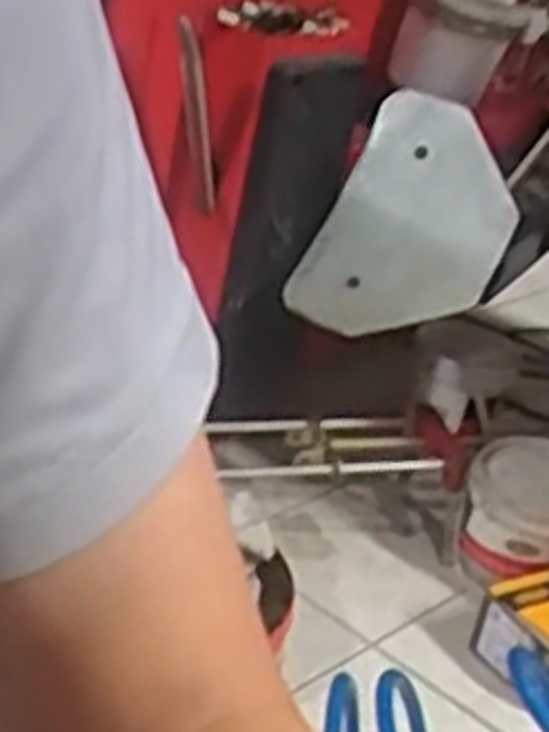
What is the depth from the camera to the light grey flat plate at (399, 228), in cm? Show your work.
Opposite edges: (464, 107), (342, 337)
Actual size across the line of sight ≈ 23.9 cm
Size in the image = √((464 - 342)² + (337 - 107)²) = 260 px
Focal length ≈ 1320 px
Depth = focal length · actual size / size in the image = 1320 · 23.9 / 260 = 121.3 cm
